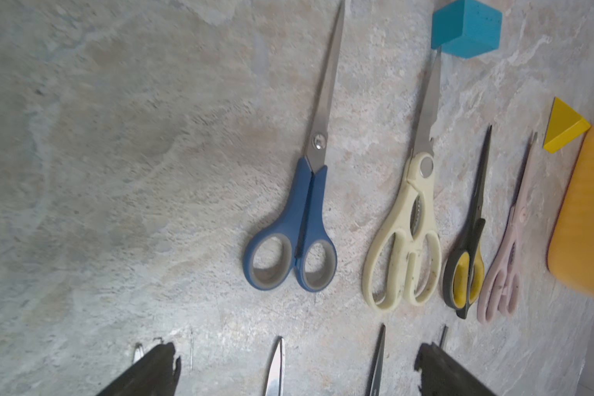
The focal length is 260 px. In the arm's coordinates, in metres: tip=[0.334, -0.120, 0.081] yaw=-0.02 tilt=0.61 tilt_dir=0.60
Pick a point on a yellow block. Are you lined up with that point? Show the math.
Yellow block: pixel (562, 125)
Spot straight below the gripper: (240, 282)
Error right in the picture ≈ 0.378 m
Error up in the picture ≈ 0.110 m
Picture right, in the arm's axes = (cos(yaw), sin(yaw)) = (cos(-0.02), sin(-0.02)) = (1.000, -0.020)
Picture up, in the arm's axes = (-sin(yaw), cos(yaw)) = (0.020, 1.000)
Move = error right · picture right + error up · picture up = 0.378 · (1.000, -0.020) + 0.110 · (0.020, 1.000) = (0.380, 0.102) m
Goal = tip + move = (0.334, -0.120) + (0.380, 0.102) = (0.714, -0.018) m
Length of the move = √(0.380² + 0.102²) = 0.393 m
Lined up (within 0.02 m)? 0.393 ≥ 0.02, so no
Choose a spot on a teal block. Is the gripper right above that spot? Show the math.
Teal block: pixel (468, 27)
Spot straight below the gripper: (240, 282)
Error right in the picture ≈ 0.158 m
Error up in the picture ≈ 0.156 m
Picture right, in the arm's axes = (cos(yaw), sin(yaw)) = (cos(-0.02), sin(-0.02)) = (1.000, -0.020)
Picture up, in the arm's axes = (-sin(yaw), cos(yaw)) = (0.020, 1.000)
Move = error right · picture right + error up · picture up = 0.158 · (1.000, -0.020) + 0.156 · (0.020, 1.000) = (0.161, 0.153) m
Goal = tip + move = (0.334, -0.120) + (0.161, 0.153) = (0.495, 0.033) m
Length of the move = √(0.161² + 0.153²) = 0.222 m
Lined up (within 0.02 m)? 0.222 ≥ 0.02, so no
